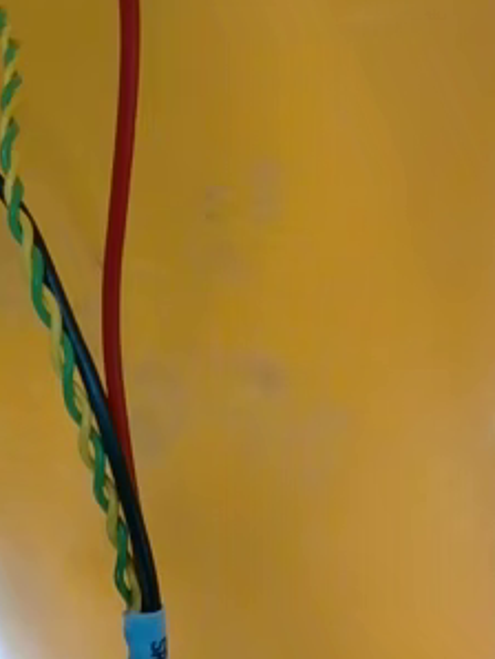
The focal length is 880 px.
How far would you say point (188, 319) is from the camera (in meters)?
0.170

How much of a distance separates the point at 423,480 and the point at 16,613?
95 millimetres

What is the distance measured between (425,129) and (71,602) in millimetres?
124

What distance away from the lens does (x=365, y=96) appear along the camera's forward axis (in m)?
0.155

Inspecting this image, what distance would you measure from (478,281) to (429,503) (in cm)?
4.6

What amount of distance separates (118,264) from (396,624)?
0.311 ft

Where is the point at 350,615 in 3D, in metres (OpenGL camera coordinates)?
(0.021, -0.060, -0.187)

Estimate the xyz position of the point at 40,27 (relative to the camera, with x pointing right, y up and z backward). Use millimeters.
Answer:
(-38, 55, -156)

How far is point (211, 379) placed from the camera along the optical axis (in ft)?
0.568

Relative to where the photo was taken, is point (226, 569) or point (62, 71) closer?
point (62, 71)

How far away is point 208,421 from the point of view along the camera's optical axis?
176mm

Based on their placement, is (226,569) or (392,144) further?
(226,569)

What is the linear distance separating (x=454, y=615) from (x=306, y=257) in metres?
0.081

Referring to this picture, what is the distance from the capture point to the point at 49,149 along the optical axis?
0.532ft

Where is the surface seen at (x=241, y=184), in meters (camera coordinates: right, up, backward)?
(-0.001, 0.027, -0.161)

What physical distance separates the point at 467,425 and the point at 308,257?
0.045 meters

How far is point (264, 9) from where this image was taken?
15.2cm

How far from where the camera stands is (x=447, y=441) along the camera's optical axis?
173 mm

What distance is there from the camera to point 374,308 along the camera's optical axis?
0.166 metres

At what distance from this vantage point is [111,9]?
15.4cm
